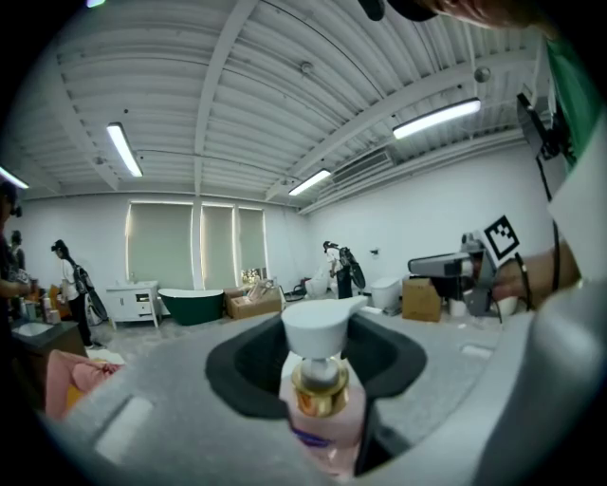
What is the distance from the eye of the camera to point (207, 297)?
2288mm

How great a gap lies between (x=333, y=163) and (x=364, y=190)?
1.05 meters

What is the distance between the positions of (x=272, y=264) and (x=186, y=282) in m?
2.25

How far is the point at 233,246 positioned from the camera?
3456 millimetres

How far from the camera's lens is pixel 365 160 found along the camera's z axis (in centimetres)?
245.5

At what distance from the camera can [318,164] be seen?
2740mm

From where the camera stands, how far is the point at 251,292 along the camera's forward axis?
256.0 cm

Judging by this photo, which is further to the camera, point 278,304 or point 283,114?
point 278,304

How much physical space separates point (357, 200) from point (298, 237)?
7.174ft

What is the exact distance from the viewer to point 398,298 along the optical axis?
8.363 feet

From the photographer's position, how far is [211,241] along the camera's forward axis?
3.10 m

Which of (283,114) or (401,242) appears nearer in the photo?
(283,114)

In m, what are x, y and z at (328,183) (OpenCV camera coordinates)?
(0.483, -1.496, 3.651)

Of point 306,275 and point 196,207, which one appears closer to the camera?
point 196,207

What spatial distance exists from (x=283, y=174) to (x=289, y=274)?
288.8 cm

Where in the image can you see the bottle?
[321, 410]

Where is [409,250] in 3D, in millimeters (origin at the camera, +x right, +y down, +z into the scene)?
(2007, 209, 2582)

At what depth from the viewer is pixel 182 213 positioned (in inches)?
105.06
